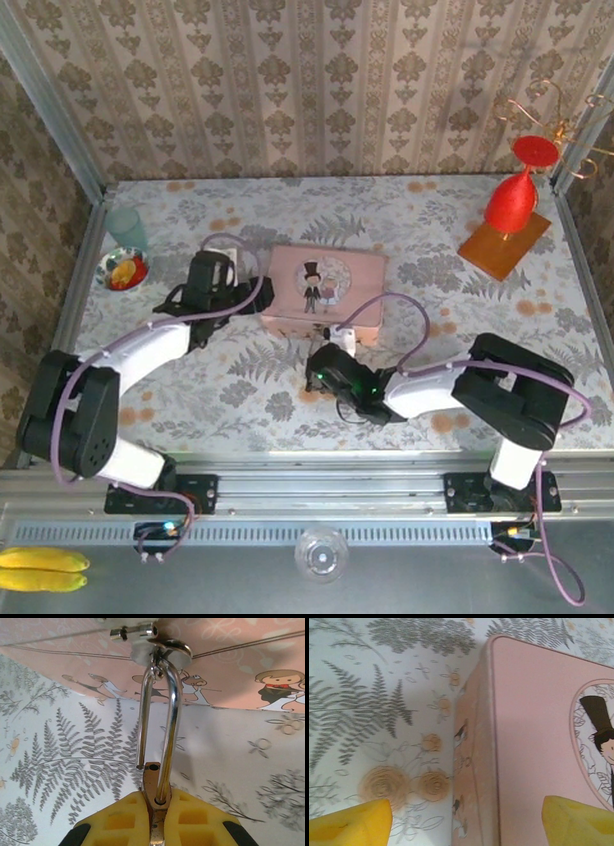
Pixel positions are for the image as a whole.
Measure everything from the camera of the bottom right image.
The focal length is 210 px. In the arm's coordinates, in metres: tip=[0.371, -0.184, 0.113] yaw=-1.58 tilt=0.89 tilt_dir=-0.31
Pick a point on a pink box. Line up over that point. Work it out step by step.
Pink box: pixel (531, 737)
Where the gripper would land: (428, 812)
Offset right in the picture ≈ 0.044 m
Offset up in the picture ≈ 0.040 m
Picture right, in the arm's axes = (cos(yaw), sin(yaw)) = (cos(-1.58), sin(-1.58)) = (-0.009, -1.000)
Picture up, in the arm's axes = (-sin(yaw), cos(yaw)) = (1.000, -0.009)
Move = offset right × picture right + offset up × picture up = 0.044 × (-0.009, -1.000) + 0.040 × (1.000, -0.009) = (0.040, -0.044) m
Target = tip + move = (0.371, -0.184) + (0.040, -0.044) = (0.411, -0.228) m
Length of the move = √(0.040² + (-0.044)²) = 0.059 m
Already lined up (within 0.02 m)? 0.059 ≥ 0.02, so no
